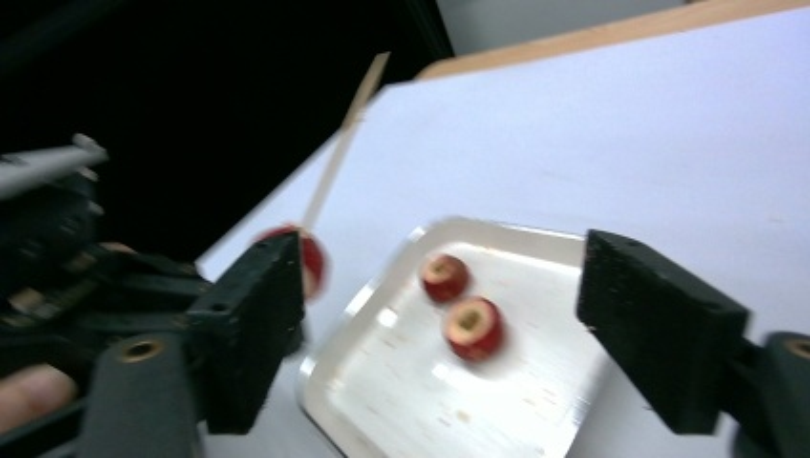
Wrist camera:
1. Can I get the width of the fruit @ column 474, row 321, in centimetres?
2.8 centimetres
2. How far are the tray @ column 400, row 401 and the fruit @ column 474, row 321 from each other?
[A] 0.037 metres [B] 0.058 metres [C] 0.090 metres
[B]
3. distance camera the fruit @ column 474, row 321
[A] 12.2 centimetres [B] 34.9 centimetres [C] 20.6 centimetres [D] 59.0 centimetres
[C]
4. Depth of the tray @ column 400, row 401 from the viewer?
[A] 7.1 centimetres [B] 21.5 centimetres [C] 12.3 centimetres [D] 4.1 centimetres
[B]
